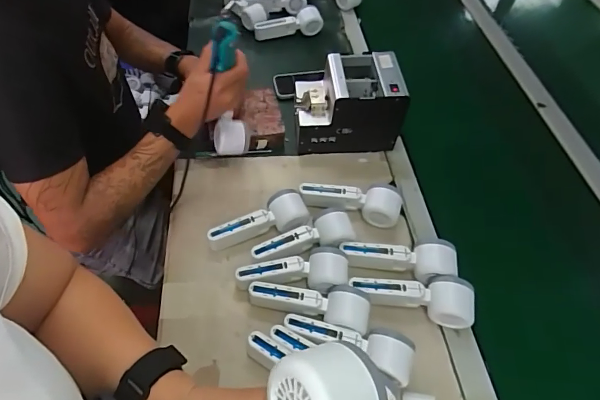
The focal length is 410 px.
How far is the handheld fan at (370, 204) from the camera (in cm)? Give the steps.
Edge pixels: (303, 200), (402, 204)
True size ≈ 16.8 cm
Size in pixels = √((402 − 303)² + (204 − 200)²) = 99 px
Distance = focal length × true size / size in pixels = 410 × 16.8 / 99 = 69.6 cm
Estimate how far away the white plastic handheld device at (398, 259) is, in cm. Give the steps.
Edge pixels: (349, 263), (457, 260)
True size ≈ 16.5 cm
Size in pixels = √((457 − 349)² + (263 − 260)²) = 108 px
Distance = focal length × true size / size in pixels = 410 × 16.5 / 108 = 62.6 cm
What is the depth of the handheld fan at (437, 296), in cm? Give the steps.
Edge pixels: (350, 285), (472, 285)
True size ≈ 17.5 cm
Size in pixels = 472 − 350 = 122 px
Distance = focal length × true size / size in pixels = 410 × 17.5 / 122 = 58.8 cm
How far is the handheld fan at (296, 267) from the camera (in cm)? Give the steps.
Edge pixels: (236, 269), (348, 269)
True size ≈ 16.9 cm
Size in pixels = 348 − 236 = 112 px
Distance = focal length × true size / size in pixels = 410 × 16.9 / 112 = 61.9 cm
